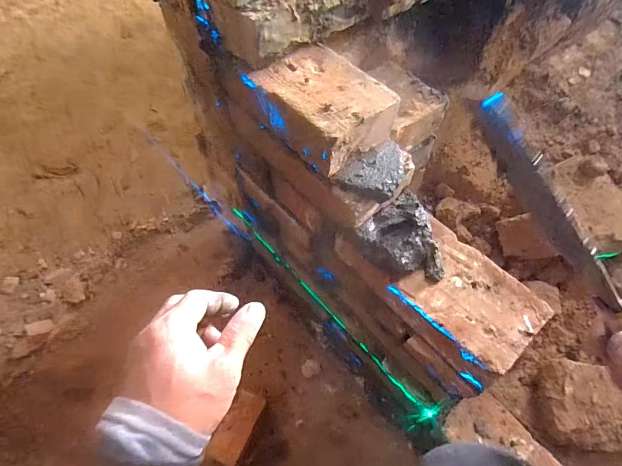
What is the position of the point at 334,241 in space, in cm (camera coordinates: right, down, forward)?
(3.2, 1.1, 46.0)

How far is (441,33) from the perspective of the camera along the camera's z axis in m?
0.771

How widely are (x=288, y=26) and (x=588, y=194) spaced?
2.456 ft

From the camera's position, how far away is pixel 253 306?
1.017 feet

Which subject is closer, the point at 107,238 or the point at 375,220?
the point at 375,220

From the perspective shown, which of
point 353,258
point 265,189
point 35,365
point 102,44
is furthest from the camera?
point 102,44

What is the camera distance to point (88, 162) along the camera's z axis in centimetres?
97.9

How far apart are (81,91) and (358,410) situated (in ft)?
3.802

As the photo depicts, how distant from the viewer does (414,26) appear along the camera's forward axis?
780 millimetres

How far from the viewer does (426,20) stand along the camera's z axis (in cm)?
76.6

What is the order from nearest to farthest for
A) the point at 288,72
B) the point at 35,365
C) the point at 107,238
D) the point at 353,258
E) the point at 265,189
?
1. the point at 288,72
2. the point at 353,258
3. the point at 265,189
4. the point at 35,365
5. the point at 107,238

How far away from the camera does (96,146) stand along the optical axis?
1006 mm

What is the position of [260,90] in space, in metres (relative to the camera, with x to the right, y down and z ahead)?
(-0.050, -0.146, 0.381)

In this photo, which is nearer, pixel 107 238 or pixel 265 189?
pixel 265 189

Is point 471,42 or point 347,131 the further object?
point 471,42

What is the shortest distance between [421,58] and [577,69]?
55.0cm

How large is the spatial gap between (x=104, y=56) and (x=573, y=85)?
1442 millimetres

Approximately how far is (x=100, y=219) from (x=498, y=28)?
96.5cm

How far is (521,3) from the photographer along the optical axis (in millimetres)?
715

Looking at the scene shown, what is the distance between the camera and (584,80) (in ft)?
3.192

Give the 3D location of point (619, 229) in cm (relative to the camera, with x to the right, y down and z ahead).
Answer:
(65.0, -0.8, 70.9)

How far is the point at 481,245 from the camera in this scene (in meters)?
0.778

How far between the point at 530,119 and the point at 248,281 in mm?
817
